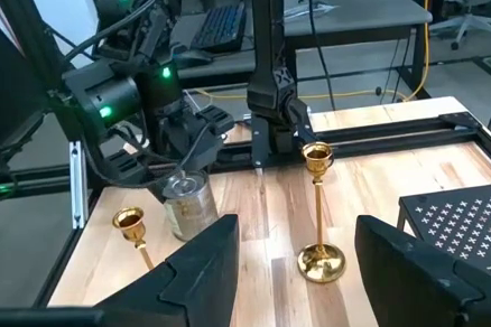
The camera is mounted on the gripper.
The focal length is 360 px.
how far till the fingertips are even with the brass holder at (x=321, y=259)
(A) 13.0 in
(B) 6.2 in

A

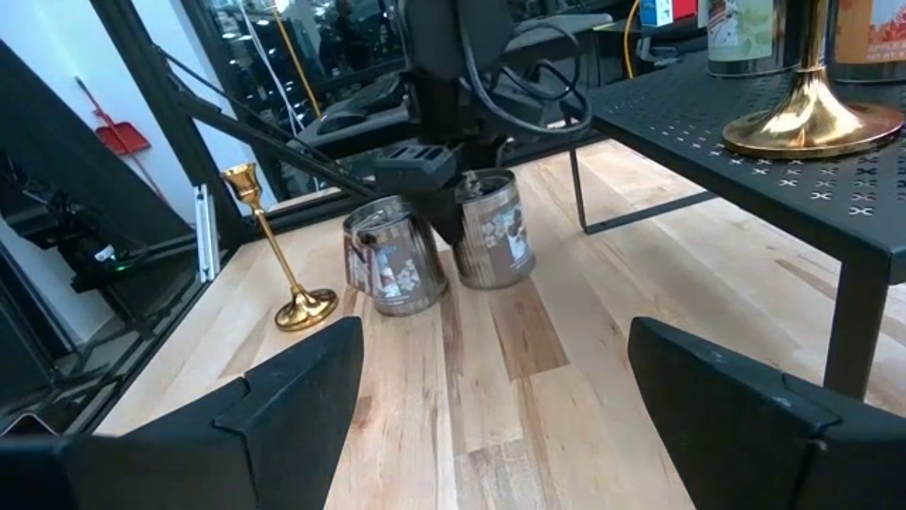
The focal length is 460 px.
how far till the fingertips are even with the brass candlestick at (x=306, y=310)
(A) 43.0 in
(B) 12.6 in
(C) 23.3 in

B

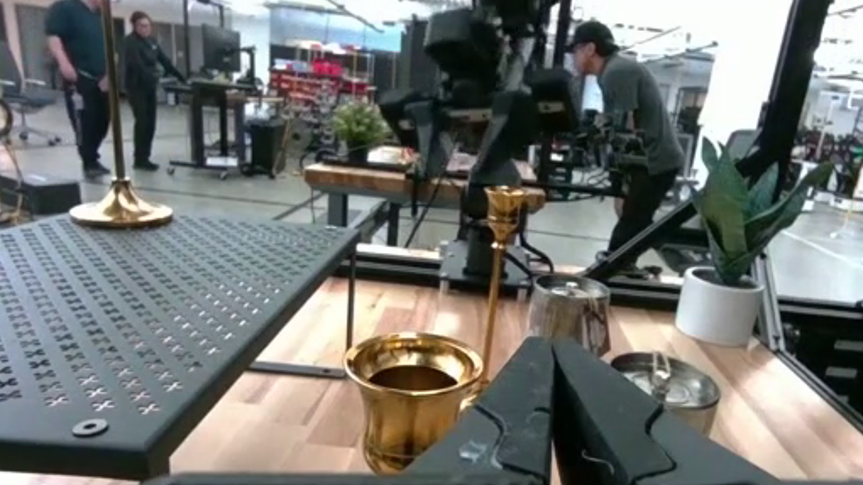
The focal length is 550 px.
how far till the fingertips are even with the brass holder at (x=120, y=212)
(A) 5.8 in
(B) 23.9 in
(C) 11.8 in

C

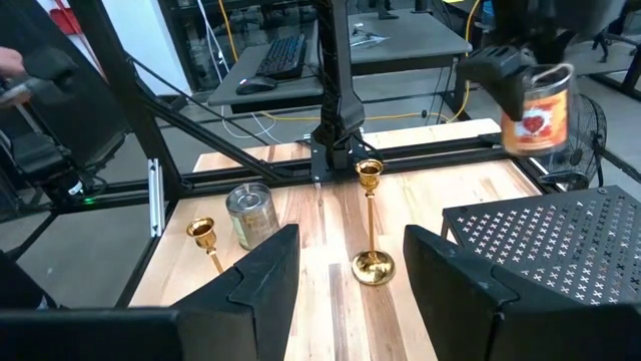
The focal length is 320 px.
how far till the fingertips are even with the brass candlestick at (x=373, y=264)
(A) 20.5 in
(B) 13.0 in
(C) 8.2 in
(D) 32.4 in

B

